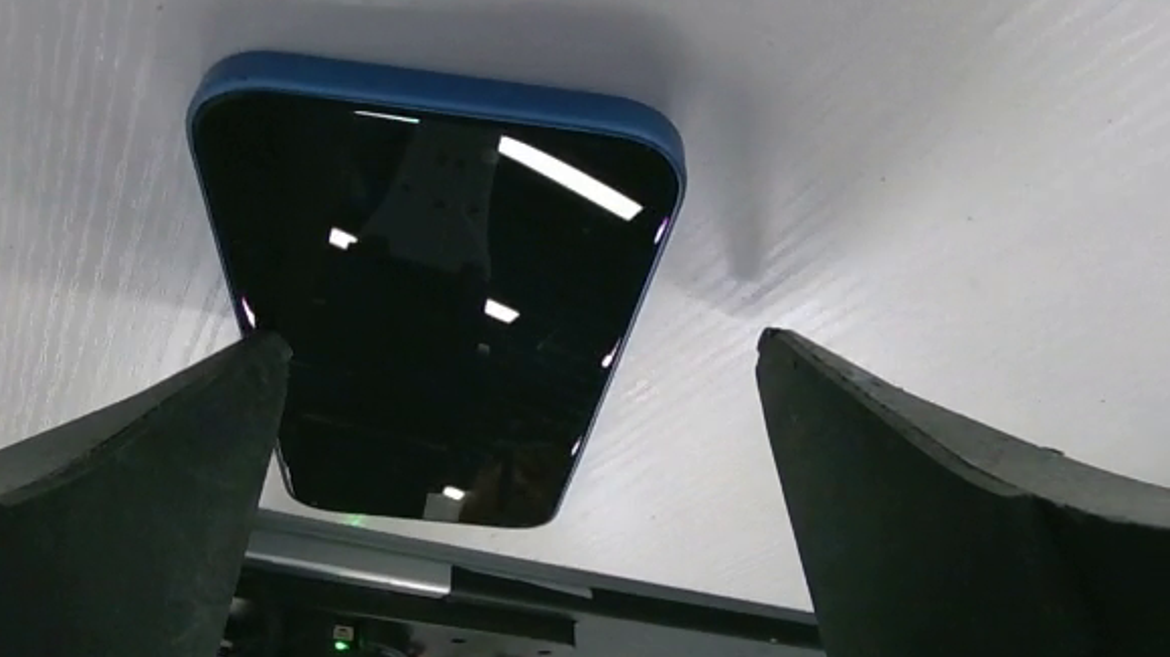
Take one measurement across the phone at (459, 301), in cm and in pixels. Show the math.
Real size: about 7.0 cm
Edges: (226, 271), (630, 324)
Size in the image = sqrt((630 - 226)^2 + (324 - 271)^2) = 407 px
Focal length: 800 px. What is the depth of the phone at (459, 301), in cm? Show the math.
Depth = focal length * real size / size in the image = 800 * 7.0 / 407 = 13.8 cm
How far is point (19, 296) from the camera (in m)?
0.151
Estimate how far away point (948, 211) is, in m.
0.135
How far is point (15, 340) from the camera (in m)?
0.163
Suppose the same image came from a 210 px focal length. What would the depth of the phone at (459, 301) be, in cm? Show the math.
Depth = focal length * real size / size in the image = 210 * 7.0 / 407 = 3.6 cm
